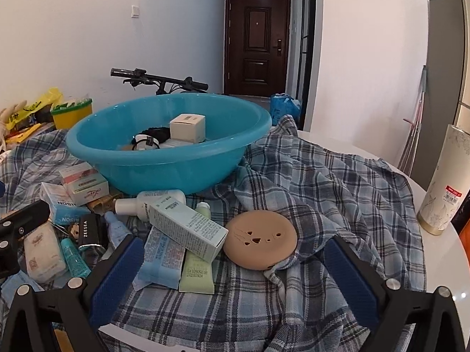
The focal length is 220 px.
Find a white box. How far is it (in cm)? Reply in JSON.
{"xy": [190, 229], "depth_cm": 19.3}
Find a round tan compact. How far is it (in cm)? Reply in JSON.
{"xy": [261, 238], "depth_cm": 21.9}
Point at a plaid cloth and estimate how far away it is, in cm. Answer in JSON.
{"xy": [279, 331], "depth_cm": 13.6}
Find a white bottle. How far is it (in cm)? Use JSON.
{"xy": [126, 207], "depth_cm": 24.7}
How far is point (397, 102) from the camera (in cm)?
127.2
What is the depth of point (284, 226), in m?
0.229
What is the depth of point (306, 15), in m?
2.148
